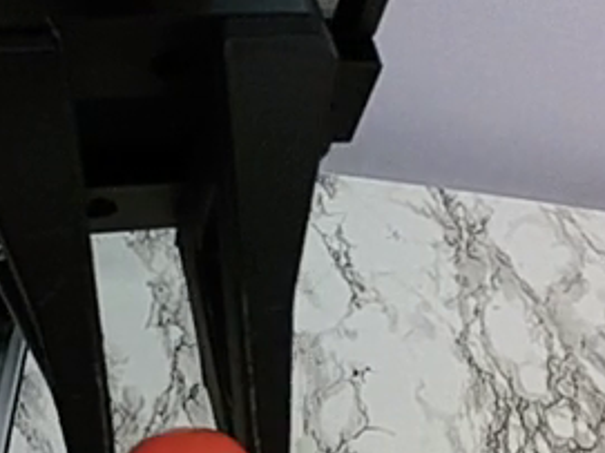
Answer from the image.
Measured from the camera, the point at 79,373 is 107 millimetres away.
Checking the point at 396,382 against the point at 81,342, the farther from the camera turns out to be the point at 396,382.
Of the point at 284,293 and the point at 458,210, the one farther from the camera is the point at 458,210.
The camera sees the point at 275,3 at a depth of 127 millimetres.
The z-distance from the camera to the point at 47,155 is 110 millimetres.
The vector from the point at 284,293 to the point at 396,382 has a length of 410 millimetres.
